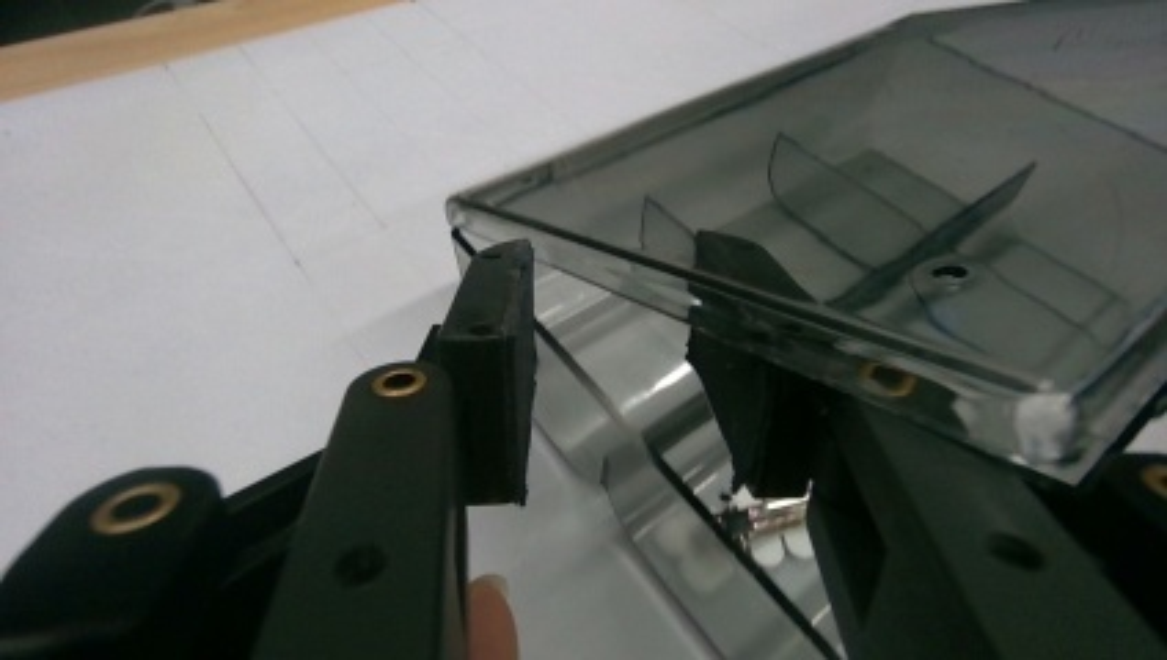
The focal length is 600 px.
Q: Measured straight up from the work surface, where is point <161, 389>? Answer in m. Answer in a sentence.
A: Its height is 0.00m.
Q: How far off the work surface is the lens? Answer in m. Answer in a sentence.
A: It's 0.14m up.
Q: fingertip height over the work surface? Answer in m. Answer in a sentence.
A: The tips are 0.06m up.
